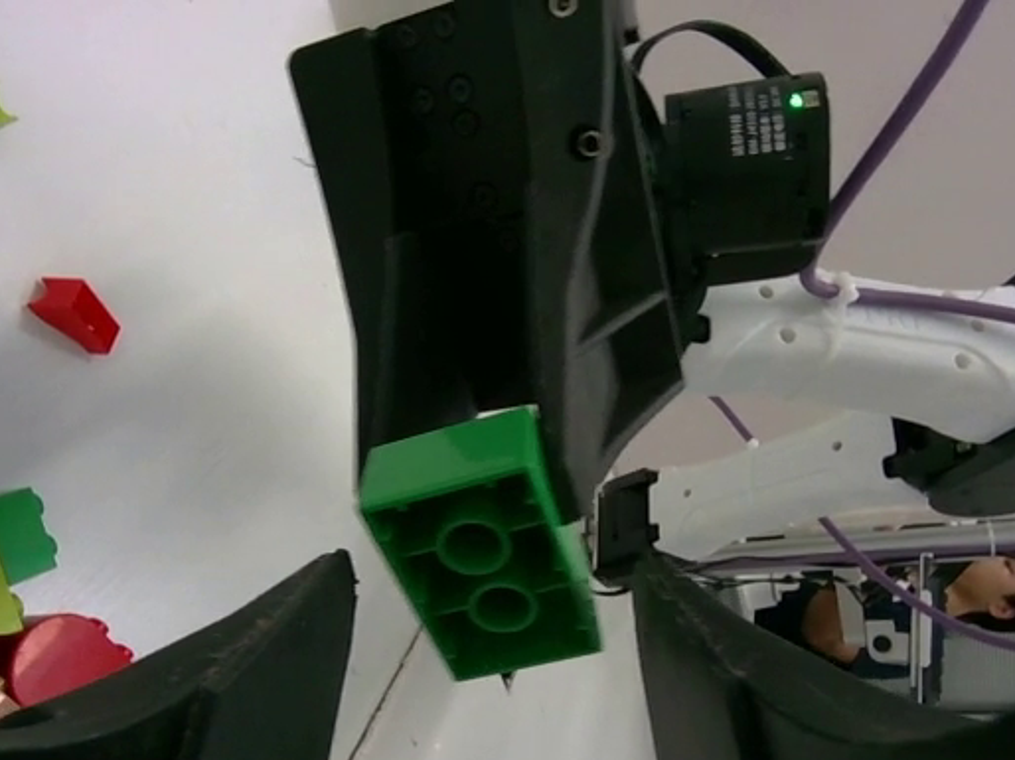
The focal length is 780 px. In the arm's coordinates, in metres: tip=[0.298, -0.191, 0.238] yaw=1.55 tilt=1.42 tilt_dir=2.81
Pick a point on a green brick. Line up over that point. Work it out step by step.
Green brick: at (14, 514)
Where the gripper would land: (489, 570)
Error right in the picture ≈ 0.022 m (as if seen from straight overhead; perspective puts the point's pixel left of the landing spot)
Error up in the picture ≈ 0.048 m
Picture right, in the arm's axes = (cos(yaw), sin(yaw)) = (cos(1.55), sin(1.55)) = (0.021, 1.000)
Picture up, in the arm's axes = (-sin(yaw), cos(yaw)) = (-1.000, 0.021)
Move = error right × picture right + error up × picture up = 0.022 × (0.021, 1.000) + 0.048 × (-1.000, 0.021) = (-0.048, 0.023) m
Target = tip + move = (0.298, -0.191) + (-0.048, 0.023) = (0.250, -0.168) m
Distance to move = √((-0.048)² + 0.023²) = 0.053 m
Lined up to begin with (within 0.02 m)? 0.053 ≥ 0.02, so no
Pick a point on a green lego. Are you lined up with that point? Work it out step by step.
Green lego: at (459, 508)
Where the gripper would land: (489, 570)
Error right in the picture ≈ -0.017 m
Error up in the picture ≈ 0.007 m
Picture right, in the arm's axes = (cos(yaw), sin(yaw)) = (cos(1.55), sin(1.55)) = (0.021, 1.000)
Picture up, in the arm's axes = (-sin(yaw), cos(yaw)) = (-1.000, 0.021)
Move = error right × picture right + error up × picture up = -0.017 × (0.021, 1.000) + 0.007 × (-1.000, 0.021) = (-0.007, -0.017) m
Target = tip + move = (0.298, -0.191) + (-0.007, -0.017) = (0.291, -0.208) m
Distance to move = √((-0.007)² + (-0.017)²) = 0.018 m
Lined up (within 0.02 m)? 0.018 < 0.02, so yes
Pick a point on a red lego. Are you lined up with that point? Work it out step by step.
Red lego: at (68, 304)
Where the gripper would land: (489, 570)
Error right in the picture ≈ 0.030 m (as if seen from straight overhead; perspective puts the point's pixel left of the landing spot)
Error up in the picture ≈ 0.142 m
Picture right, in the arm's axes = (cos(yaw), sin(yaw)) = (cos(1.55), sin(1.55)) = (0.021, 1.000)
Picture up, in the arm's axes = (-sin(yaw), cos(yaw)) = (-1.000, 0.021)
Move = error right × picture right + error up × picture up = 0.030 × (0.021, 1.000) + 0.142 × (-1.000, 0.021) = (-0.141, 0.033) m
Target = tip + move = (0.298, -0.191) + (-0.141, 0.033) = (0.157, -0.158) m
Distance to move = √((-0.141)² + 0.033²) = 0.145 m
Lined up (within 0.02 m)? 0.145 ≥ 0.02, so no
